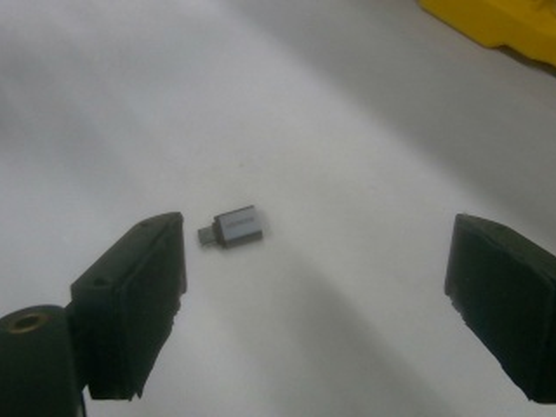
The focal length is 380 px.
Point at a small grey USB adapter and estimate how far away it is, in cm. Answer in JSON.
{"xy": [233, 230], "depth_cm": 15.8}
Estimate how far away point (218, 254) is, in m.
0.161
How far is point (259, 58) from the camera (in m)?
0.216
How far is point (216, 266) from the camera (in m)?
0.159
